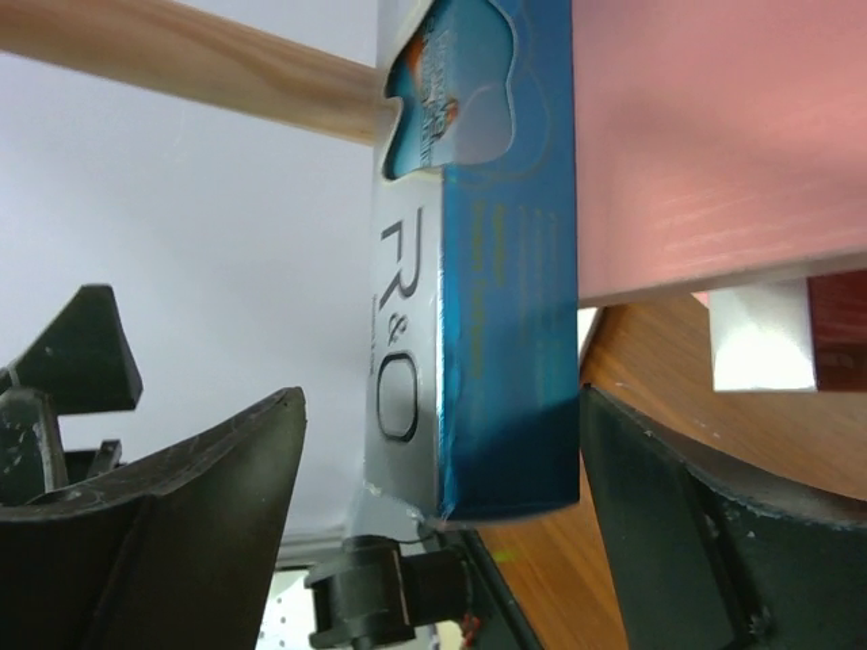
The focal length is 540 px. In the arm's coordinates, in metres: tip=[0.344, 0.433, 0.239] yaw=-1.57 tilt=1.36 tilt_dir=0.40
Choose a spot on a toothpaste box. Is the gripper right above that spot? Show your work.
Toothpaste box: at (470, 440)
Going straight down, the gripper lands at: (439, 397)
Offset right in the image ~ 0.023 m
Offset up in the image ~ -0.013 m
Image right, in the arm's axes = (cos(yaw), sin(yaw)) = (cos(-1.57), sin(-1.57)) = (0.001, -1.000)
Image up, in the arm's axes = (-sin(yaw), cos(yaw)) = (1.000, 0.001)
Move = offset right * image right + offset up * image up = 0.023 * (0.001, -1.000) + (-0.013) * (1.000, 0.001) = (-0.013, -0.023) m
New position = tip + move = (0.344, 0.433) + (-0.013, -0.023) = (0.331, 0.410) m
Distance to move = sqrt((-0.013)**2 + (-0.023)**2) = 0.026 m
Lined up (within 0.02 m)? 0.026 >= 0.02, so no
